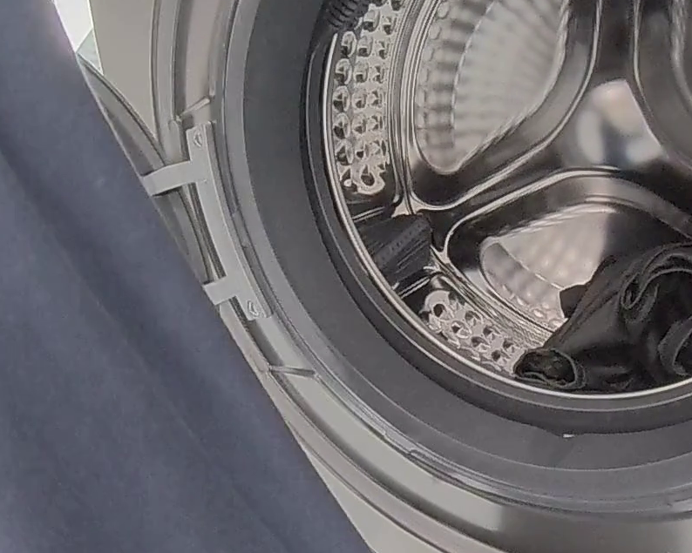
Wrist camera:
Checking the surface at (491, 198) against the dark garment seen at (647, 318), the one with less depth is the dark garment seen at (647, 318).
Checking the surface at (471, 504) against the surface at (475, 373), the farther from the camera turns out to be the surface at (475, 373).
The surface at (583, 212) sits 40.5cm from the camera.
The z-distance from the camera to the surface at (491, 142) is 45.4cm.
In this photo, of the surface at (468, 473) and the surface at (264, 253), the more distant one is the surface at (264, 253).
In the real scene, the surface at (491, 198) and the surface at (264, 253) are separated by 29.3cm, point to point.
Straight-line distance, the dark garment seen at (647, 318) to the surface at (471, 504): 15.2cm.
